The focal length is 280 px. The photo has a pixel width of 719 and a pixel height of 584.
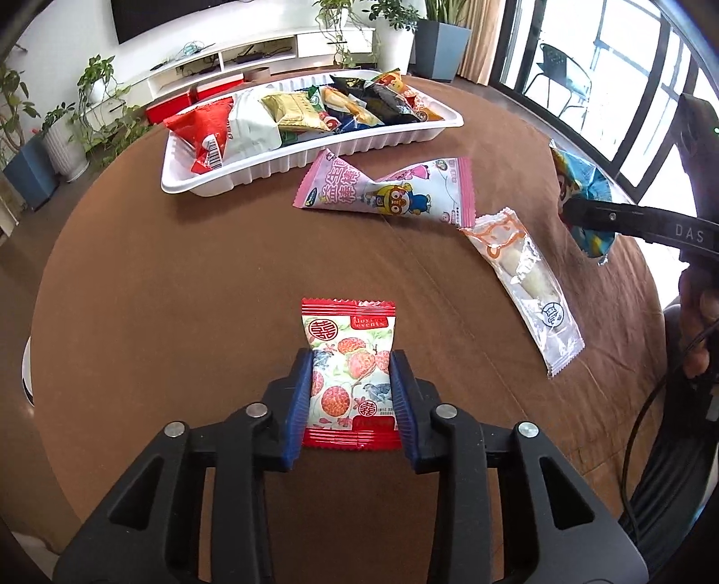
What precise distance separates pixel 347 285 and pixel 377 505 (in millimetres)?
107

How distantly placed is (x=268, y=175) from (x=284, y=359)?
14.0 centimetres

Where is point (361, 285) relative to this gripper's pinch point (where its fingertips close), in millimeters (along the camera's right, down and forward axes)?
(6, -36, 12)

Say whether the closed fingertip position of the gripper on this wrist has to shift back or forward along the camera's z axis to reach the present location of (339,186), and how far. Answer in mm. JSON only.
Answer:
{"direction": "forward", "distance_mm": 37}

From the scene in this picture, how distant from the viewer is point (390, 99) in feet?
0.714

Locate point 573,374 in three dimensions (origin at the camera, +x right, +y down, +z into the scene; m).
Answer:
(0.129, 0.051, 0.115)

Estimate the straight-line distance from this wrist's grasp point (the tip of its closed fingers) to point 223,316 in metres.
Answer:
0.068

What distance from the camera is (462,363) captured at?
121 mm

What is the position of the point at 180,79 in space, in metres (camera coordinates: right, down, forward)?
(-1.318, -1.609, 1.380)

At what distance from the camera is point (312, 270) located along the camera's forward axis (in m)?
0.147

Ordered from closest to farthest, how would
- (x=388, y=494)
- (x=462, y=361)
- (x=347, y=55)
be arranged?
(x=388, y=494) → (x=462, y=361) → (x=347, y=55)

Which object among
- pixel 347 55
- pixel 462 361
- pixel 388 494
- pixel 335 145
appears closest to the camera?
pixel 388 494

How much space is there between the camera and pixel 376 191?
163 mm

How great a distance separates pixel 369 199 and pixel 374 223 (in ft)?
0.051

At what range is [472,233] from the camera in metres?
0.160

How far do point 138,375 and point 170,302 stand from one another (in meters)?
0.047

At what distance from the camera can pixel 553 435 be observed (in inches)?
3.87

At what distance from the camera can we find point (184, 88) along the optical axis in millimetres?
1364

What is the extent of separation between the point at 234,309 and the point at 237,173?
0.100 m

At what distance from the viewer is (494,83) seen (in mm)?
2025

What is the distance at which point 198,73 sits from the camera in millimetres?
1392

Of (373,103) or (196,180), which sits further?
(373,103)

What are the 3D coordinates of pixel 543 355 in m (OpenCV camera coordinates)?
(0.105, 0.037, 0.121)

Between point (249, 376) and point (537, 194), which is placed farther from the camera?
point (537, 194)

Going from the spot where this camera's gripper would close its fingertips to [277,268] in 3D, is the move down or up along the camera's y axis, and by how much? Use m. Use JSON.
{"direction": "up", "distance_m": 0.045}

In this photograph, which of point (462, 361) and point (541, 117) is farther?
point (541, 117)

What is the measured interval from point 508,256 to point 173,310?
198 mm
